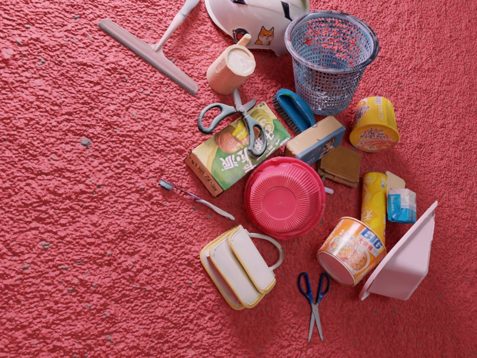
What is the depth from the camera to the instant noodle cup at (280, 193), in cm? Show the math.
Opposite edges: (284, 156), (284, 239)
True size across the line of sight ≈ 18.6 cm
Size in pixels = 239 - 156 = 83 px
Focal length ≈ 460 px
Depth = focal length × true size / size in pixels = 460 × 18.6 / 83 = 103.1 cm
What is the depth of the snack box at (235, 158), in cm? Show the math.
Opposite edges: (198, 177), (276, 116)
True size across the line of sight ≈ 23.1 cm
Size in pixels = √((276 - 198)² + (177 - 116)²) = 99 px
Depth = focal length × true size / size in pixels = 460 × 23.1 / 99 = 107.3 cm
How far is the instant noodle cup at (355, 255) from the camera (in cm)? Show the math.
Opposite edges: (370, 227), (332, 278)
True size across the line of sight ≈ 15.5 cm
Size in pixels = √((370 - 332)² + (278 - 227)²) = 64 px
Depth = focal length × true size / size in pixels = 460 × 15.5 / 64 = 111.4 cm
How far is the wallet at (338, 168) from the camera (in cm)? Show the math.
Opposite edges: (316, 166), (360, 166)
True size across the line of sight ≈ 11.9 cm
Size in pixels = 360 - 316 = 44 px
Depth = focal length × true size / size in pixels = 460 × 11.9 / 44 = 124.4 cm
